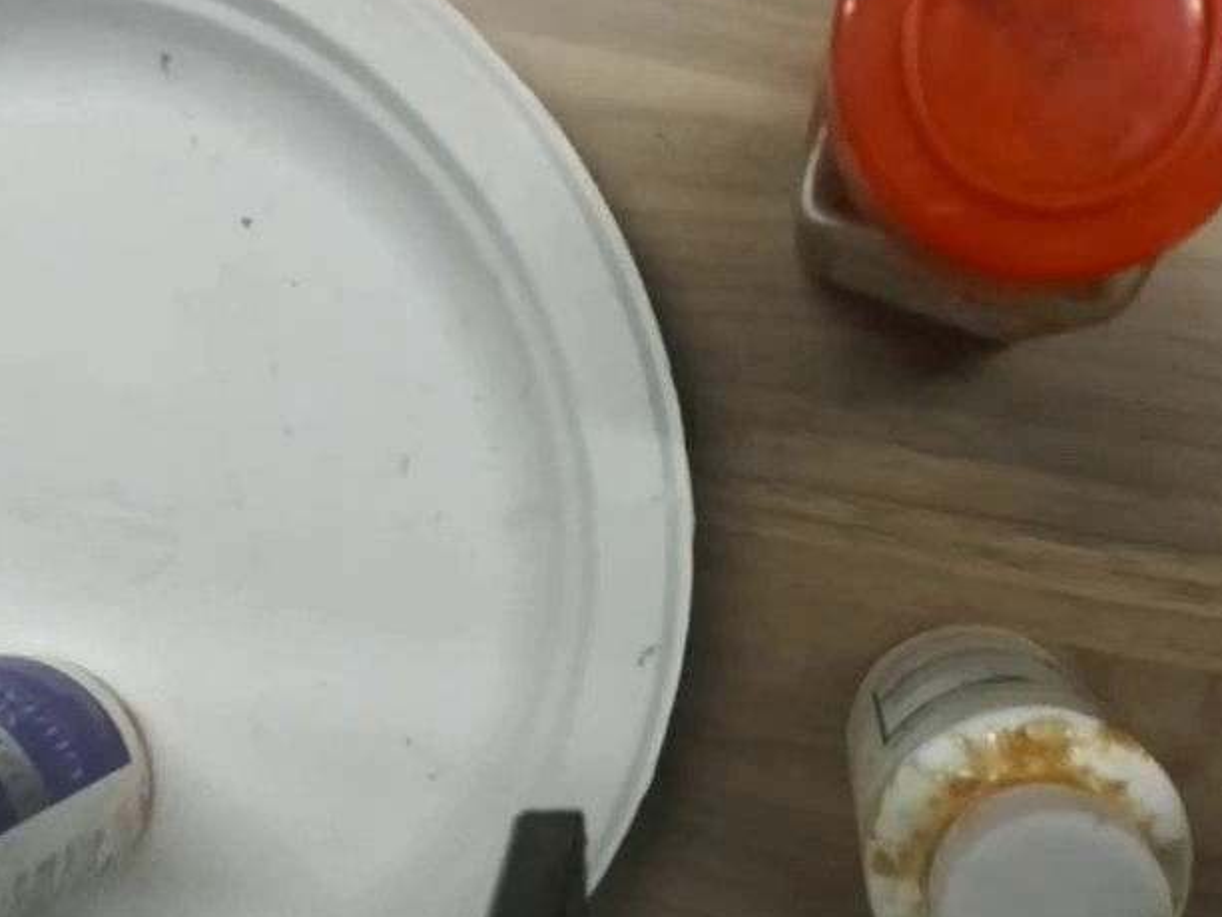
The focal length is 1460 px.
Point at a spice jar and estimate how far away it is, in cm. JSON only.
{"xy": [1017, 806], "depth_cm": 17.1}
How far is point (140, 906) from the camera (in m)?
0.274
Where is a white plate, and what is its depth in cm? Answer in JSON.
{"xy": [42, 307], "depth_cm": 25.5}
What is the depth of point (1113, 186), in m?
0.141
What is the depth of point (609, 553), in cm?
23.8
